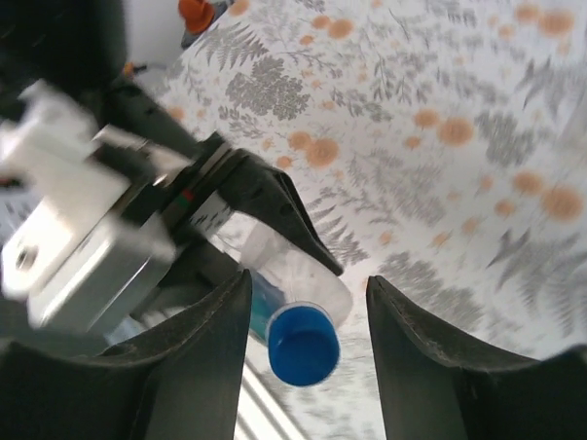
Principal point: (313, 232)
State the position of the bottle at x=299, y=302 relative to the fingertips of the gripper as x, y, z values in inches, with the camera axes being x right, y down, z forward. (-0.2, 0.6, 1.3)
